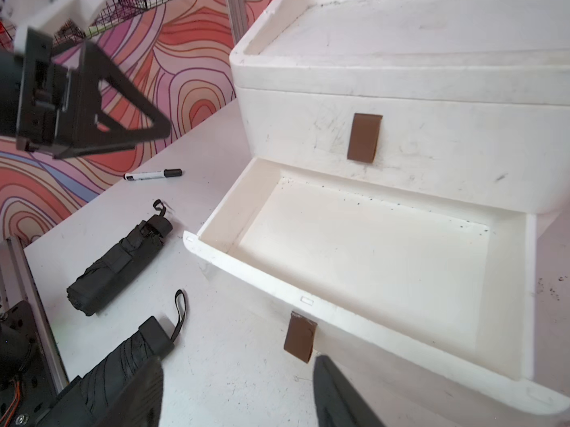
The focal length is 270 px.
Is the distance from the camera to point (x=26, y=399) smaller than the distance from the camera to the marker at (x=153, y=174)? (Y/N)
Y
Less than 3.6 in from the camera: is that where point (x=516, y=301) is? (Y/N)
N
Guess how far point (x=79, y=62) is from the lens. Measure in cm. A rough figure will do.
It's 16 cm away.
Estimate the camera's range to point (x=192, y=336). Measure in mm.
Roughly 340 mm.
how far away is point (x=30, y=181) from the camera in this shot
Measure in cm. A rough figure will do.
It's about 50 cm away.
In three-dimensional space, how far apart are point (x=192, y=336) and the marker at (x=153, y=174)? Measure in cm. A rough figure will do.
Estimated: 37 cm.
